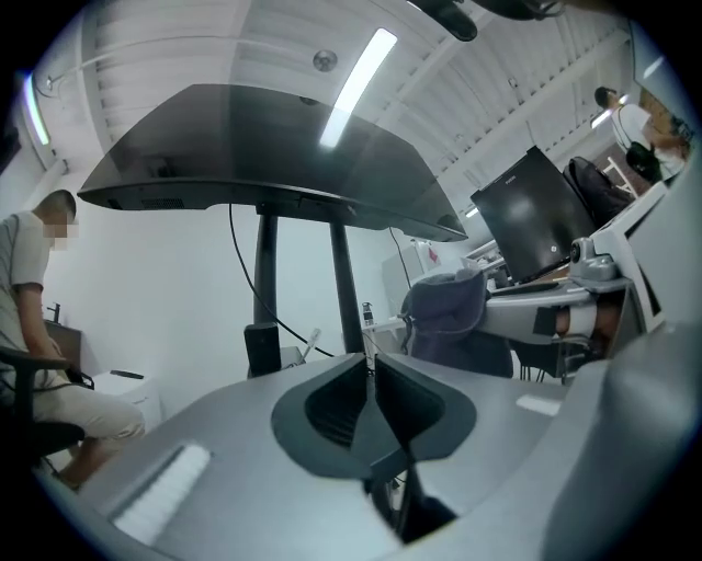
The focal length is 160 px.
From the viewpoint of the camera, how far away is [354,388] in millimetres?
90
